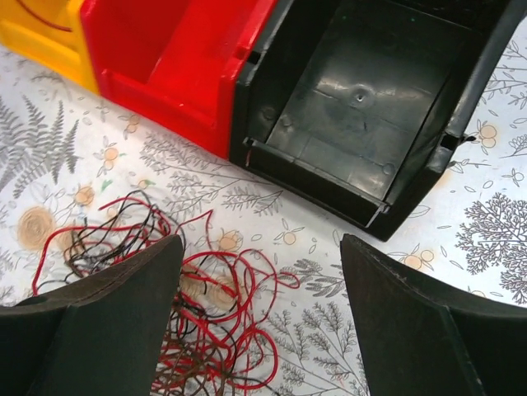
If the image were mistakenly rotated a full 360 degrees, which side of centre would the yellow bin at (39, 29) land on, left or right? Answer: left
Does the part of the black plastic bin at (359, 91) lie within pixel columns 0 to width / 2? Answer: no
Which side, left or right, should the arm veer to avoid clipping the red plastic bin at (169, 58)? Answer: right
